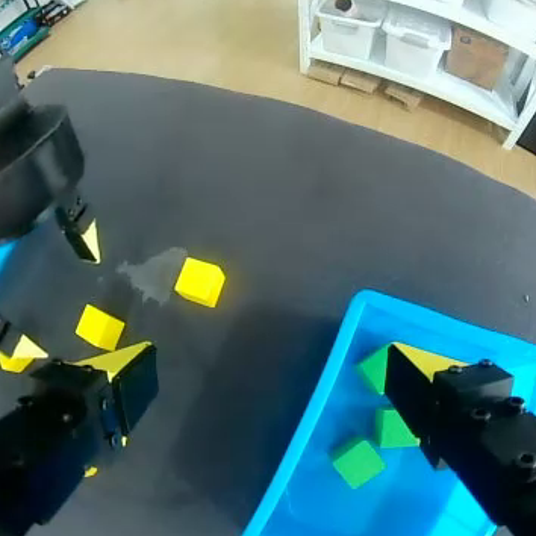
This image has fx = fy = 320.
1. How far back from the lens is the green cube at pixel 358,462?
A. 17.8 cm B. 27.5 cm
A. 17.8 cm
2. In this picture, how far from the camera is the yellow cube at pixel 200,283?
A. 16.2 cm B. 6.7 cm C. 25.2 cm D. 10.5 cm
C. 25.2 cm
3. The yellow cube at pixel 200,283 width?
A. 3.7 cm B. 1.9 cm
A. 3.7 cm
